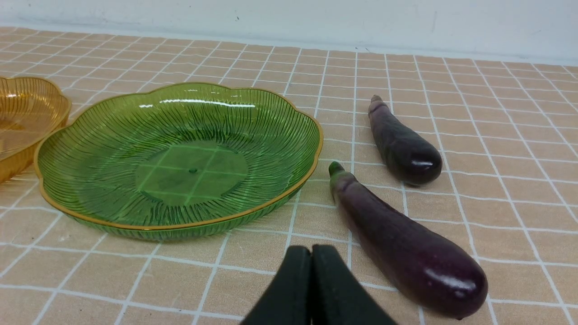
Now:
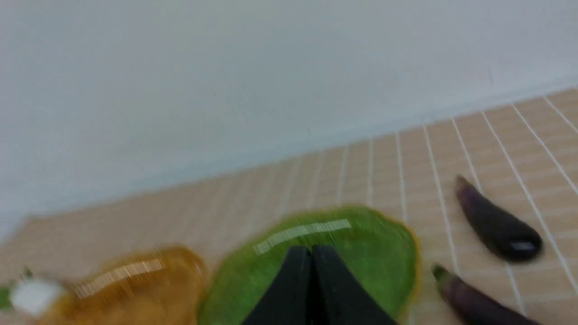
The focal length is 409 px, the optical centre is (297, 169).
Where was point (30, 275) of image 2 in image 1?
out of view
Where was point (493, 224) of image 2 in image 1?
[401, 138]
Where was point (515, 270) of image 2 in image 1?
[408, 191]
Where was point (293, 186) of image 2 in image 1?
[203, 67]
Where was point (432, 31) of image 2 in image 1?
out of view
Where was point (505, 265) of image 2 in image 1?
[401, 186]
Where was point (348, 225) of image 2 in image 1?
[253, 106]
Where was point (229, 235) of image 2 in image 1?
[111, 92]
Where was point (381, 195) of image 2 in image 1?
[296, 99]
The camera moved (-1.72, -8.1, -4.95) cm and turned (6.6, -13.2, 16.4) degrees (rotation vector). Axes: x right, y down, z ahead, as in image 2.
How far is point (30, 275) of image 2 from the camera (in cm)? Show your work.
In image 1: out of view, so can't triangulate
Estimated depth ≈ 71.6 cm
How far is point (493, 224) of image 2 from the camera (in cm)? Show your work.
In image 1: (401, 138)
Lens distortion: small
With the camera's turn undone = (401, 138) rotated by (-6.6, 13.2, -16.4) degrees = (500, 139)
Parallax in y = 139 - 224 = -85 px
Pixels from centre = 139 - 169 = -30 px
Depth = (focal length · move down - pixels from centre · move ahead) / parallax = (409 · (-8.1) - (-30) · (-4.95)) / (-85) = (-3312.9 - 148.5) / (-85) = -3461.4 / (-85) = 40.7 cm
